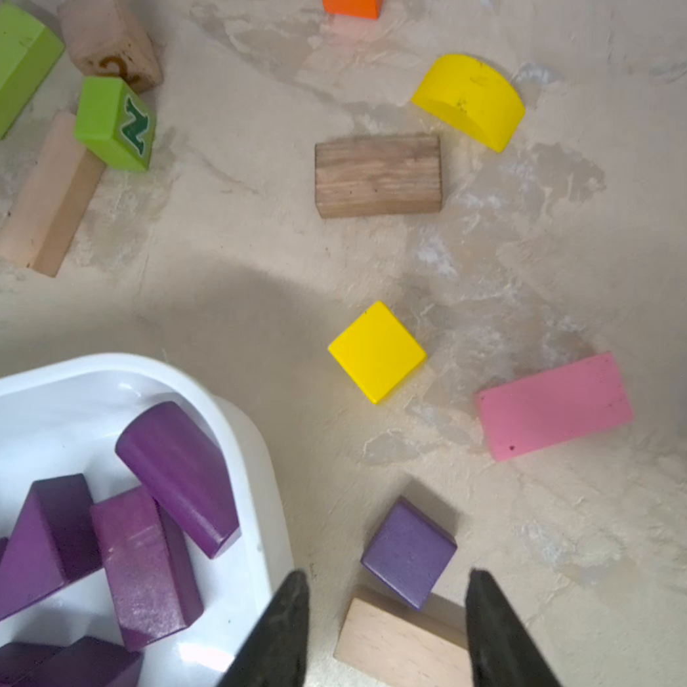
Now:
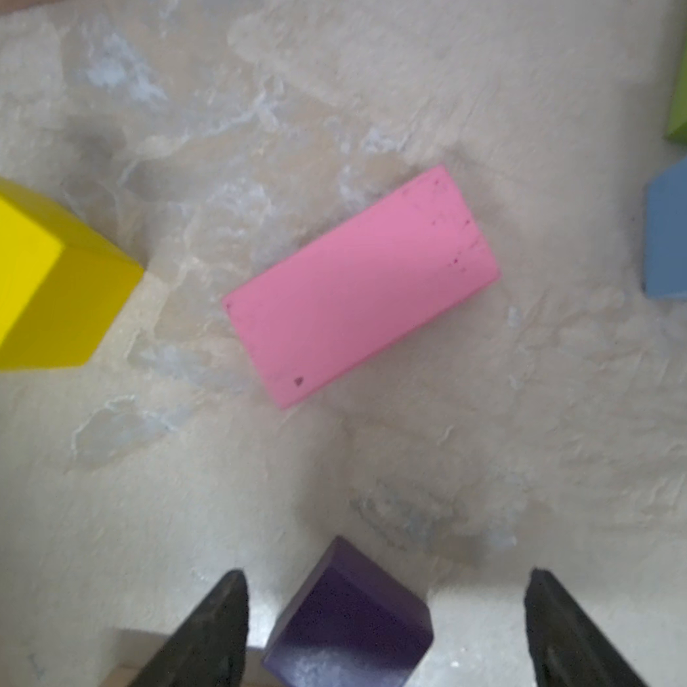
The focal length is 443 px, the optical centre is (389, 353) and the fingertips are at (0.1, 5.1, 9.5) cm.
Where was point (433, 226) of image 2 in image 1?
[601, 383]
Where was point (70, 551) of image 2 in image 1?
[348, 509]
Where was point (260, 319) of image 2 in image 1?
[497, 408]
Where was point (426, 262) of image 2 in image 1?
[594, 401]
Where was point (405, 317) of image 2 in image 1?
[577, 428]
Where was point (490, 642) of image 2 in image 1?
[583, 638]
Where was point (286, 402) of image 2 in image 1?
[500, 457]
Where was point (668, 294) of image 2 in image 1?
out of view
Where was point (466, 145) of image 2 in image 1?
[618, 338]
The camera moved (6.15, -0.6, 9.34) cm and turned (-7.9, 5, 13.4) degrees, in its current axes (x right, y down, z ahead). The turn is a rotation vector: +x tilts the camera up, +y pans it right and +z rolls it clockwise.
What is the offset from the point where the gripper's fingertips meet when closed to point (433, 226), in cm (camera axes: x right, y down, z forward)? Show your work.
Match in image 1: (601, 383)
Lens distortion: small
Without the rotation = (601, 383) rotated by (7.9, -5, -13.4) degrees = (551, 278)
Parallax in x = 551 - 433 = 118 px
Pixels from centre = 551 - 389 = 162 px
Depth = (focal length * move right - pixels from centre * move ahead) / parallax = (443 * 6.15 - 162 * 9.34) / 118 = (2724.45 - 1513.08) / 118 = 1211.37 / 118 = 10.3 cm
Right of the camera ≈ 1.0 cm
Down from the camera ≈ -2.8 cm
From the fingertips = (right, down, depth) - fingertips = (1.0, -2.8, 10.3) - (0.1, 5.1, 9.5) = (0.9, -7.9, 0.8) cm
Between the fingers? no
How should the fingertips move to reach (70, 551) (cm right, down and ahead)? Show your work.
Match in image 1: (348, 509)
Lens distortion: small
Without the rotation = (348, 509) rotated by (7.9, -5, -13.4) degrees = (341, 454)
Parallax in x = 341 - 70 = 271 px
Pixels from centre = 341 - 389 = -48 px
Depth = (focal length * move right - pixels from centre * move ahead) / parallax = (443 * 6.15 - (-48) * 9.34) / 271 = (2724.45 - (-448.32)) / 271 = 3172.77 / 271 = 11.7 cm
Right of the camera ≈ -8.4 cm
Down from the camera ≈ 4.9 cm
From the fingertips = (right, down, depth) - fingertips = (-8.4, 4.9, 11.7) - (0.1, 5.1, 9.5) = (-8.5, -0.2, 2.2) cm
Between the fingers? no
